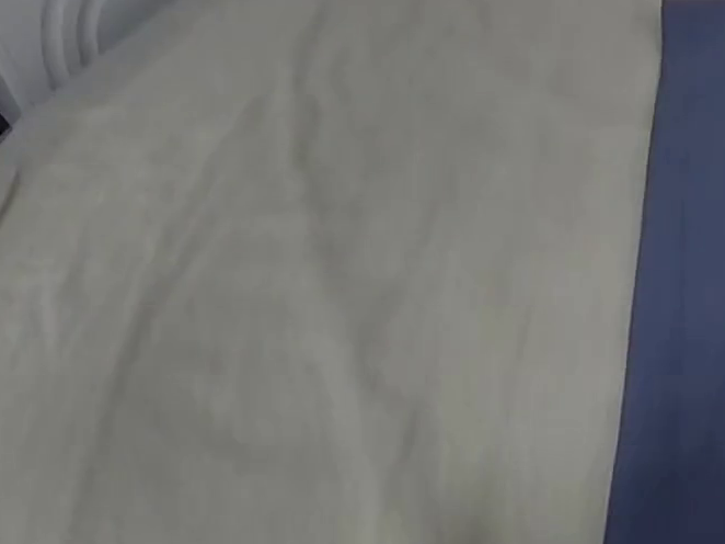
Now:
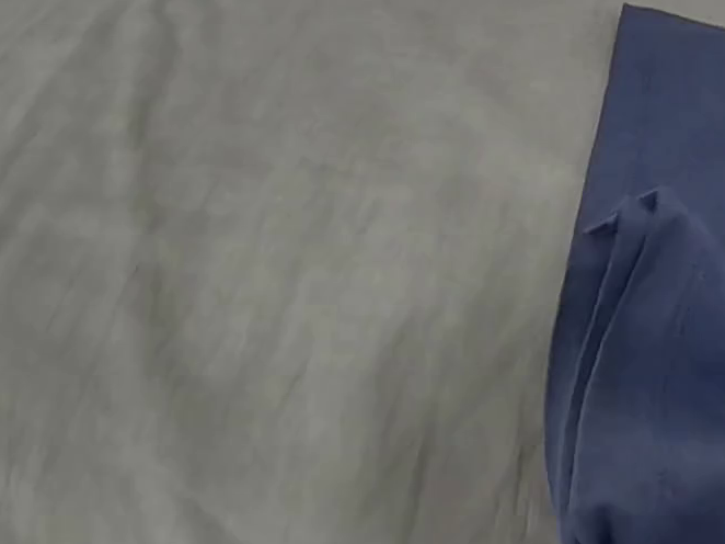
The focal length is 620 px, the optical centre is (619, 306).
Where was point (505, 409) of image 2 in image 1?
[597, 274]
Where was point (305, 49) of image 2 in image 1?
[420, 93]
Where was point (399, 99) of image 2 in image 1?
[497, 109]
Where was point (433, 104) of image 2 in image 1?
[523, 108]
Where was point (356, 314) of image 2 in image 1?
[482, 236]
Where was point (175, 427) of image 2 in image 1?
[349, 324]
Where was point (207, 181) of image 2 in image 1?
[360, 181]
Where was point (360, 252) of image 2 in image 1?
[482, 201]
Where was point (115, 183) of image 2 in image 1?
[287, 196]
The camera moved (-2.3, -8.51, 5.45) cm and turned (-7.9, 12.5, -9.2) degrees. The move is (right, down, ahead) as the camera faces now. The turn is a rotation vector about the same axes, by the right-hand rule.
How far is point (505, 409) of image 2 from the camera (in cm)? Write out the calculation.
Same point in image 1: (597, 274)
Lens distortion: small
Without the rotation = (597, 274) rotated by (7.9, -12.5, 9.2) degrees = (470, 170)
Disparity in y = 170 - 409 = -239 px
Pixels from centre = 170 - 306 = -136 px
Depth = (focal length * move down - pixels from centre * move ahead) / disparity = (620 * (-8.51) - (-136) * 5.45) / (-239) = (-5276.2 - (-741.2)) / (-239) = -4535 / (-239) = 19.0 cm
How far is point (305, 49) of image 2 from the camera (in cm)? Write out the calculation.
Same point in image 1: (420, 93)
Lens distortion: too large to triangulate
Depth ~ 26.3 cm
